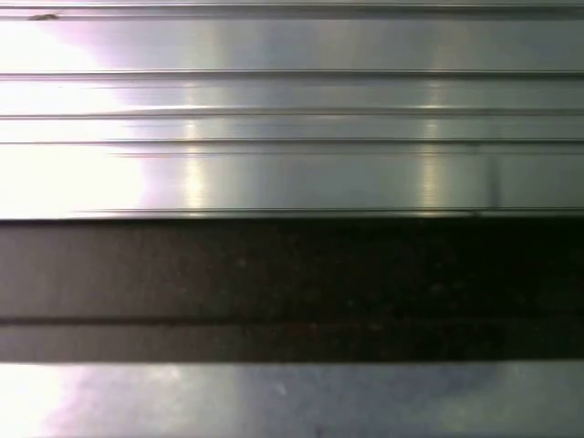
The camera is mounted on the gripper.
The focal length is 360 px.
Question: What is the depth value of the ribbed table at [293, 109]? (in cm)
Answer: 21.0 cm

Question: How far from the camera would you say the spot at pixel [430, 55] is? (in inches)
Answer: 8.1 in

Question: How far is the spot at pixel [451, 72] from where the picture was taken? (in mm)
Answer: 204 mm

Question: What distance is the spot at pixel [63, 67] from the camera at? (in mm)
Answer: 210 mm

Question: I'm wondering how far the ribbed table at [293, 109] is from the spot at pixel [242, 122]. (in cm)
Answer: 3.1 cm

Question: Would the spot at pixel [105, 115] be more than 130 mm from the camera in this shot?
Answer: yes

